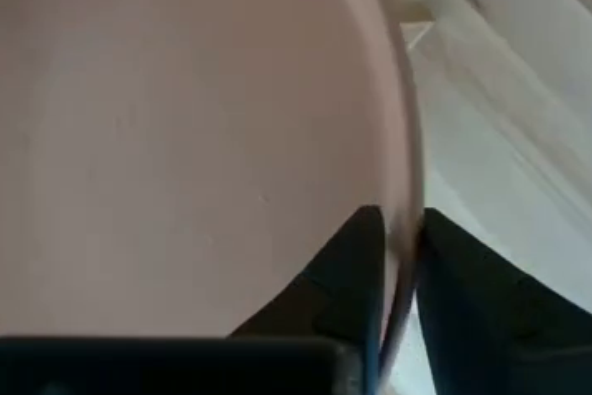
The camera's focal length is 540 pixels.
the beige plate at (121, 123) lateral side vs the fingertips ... Left
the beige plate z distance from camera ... 144 mm
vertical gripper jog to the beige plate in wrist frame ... 10 mm up
